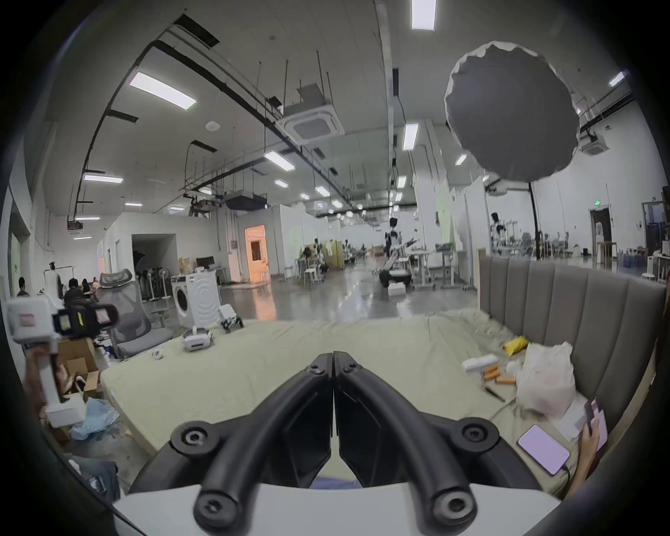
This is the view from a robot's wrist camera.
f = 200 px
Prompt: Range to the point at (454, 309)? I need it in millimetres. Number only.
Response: 2339

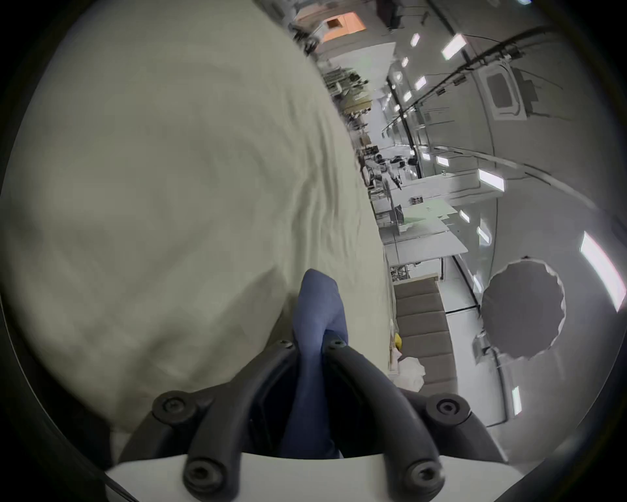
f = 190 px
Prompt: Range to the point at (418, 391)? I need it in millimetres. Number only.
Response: 608

